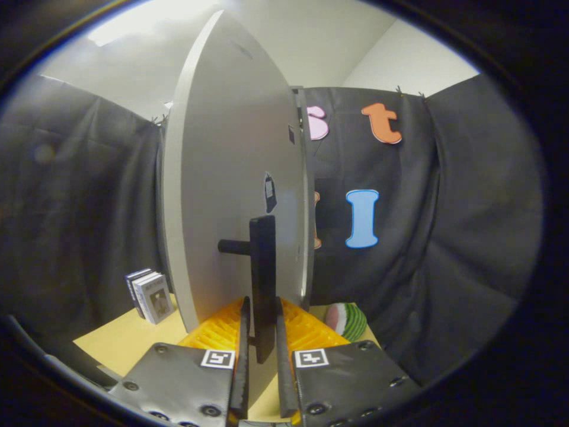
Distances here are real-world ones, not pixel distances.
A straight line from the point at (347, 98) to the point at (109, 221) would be 141.8 centimetres long.
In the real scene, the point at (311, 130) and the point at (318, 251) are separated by 69.5 centimetres, point to point.
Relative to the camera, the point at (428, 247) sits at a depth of 80.4 centimetres.
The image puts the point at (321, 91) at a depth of 87.1 centimetres.
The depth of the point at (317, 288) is 95.5 centimetres.
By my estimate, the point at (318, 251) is 94.1 centimetres from the camera.
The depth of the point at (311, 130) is 90.2 centimetres.
